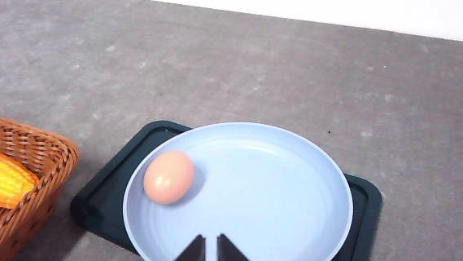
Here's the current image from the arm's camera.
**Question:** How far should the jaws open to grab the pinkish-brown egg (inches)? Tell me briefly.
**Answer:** Roughly 2 inches.

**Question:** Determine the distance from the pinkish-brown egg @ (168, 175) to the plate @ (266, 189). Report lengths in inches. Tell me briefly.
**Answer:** Best guess: 4 inches.

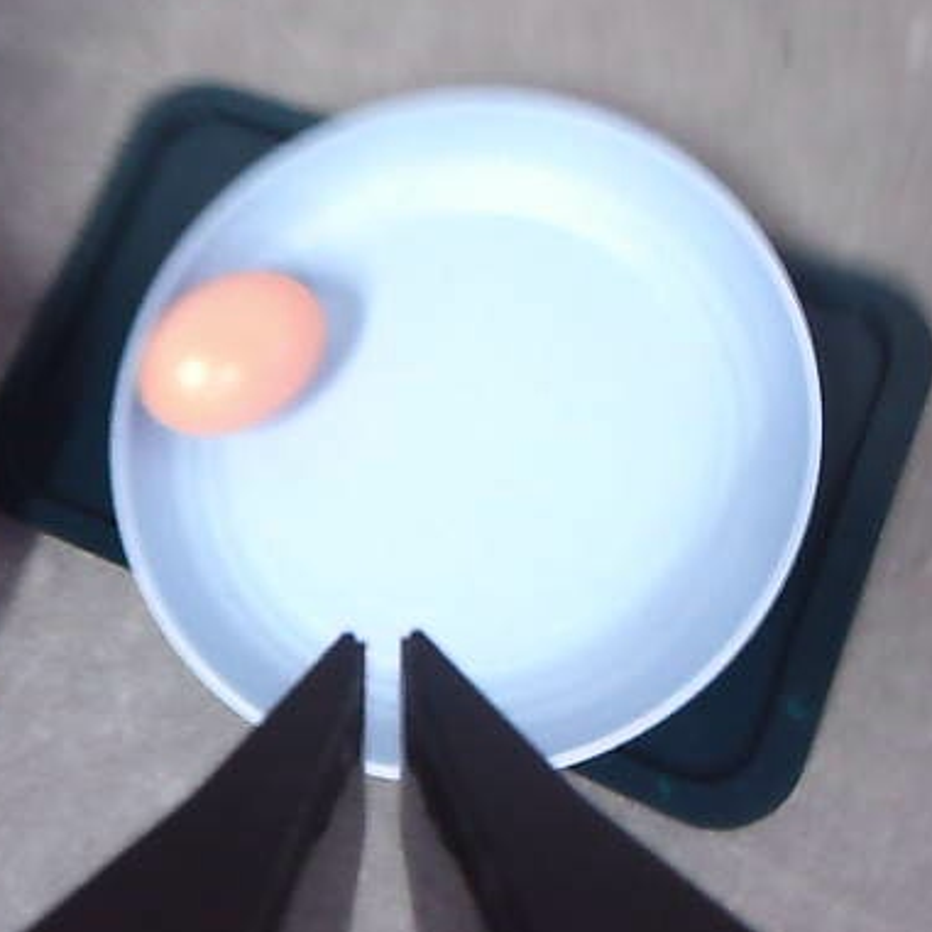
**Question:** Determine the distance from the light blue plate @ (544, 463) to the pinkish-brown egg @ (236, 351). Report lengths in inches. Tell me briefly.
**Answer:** Best guess: 4 inches.

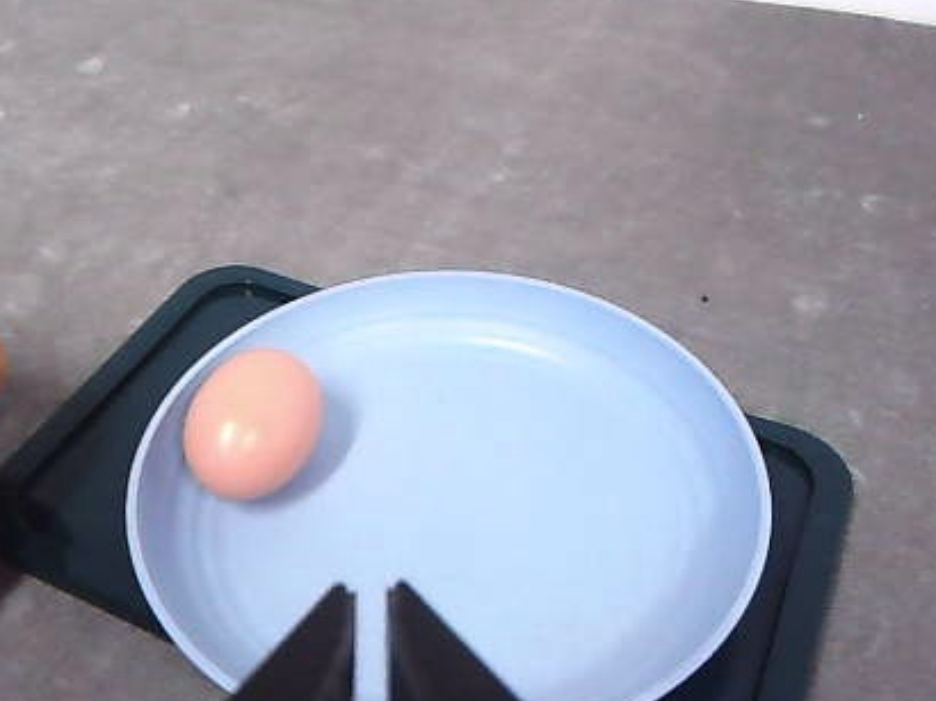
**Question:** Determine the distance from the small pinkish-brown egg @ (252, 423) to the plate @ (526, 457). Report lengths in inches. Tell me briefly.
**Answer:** Best guess: 4 inches.

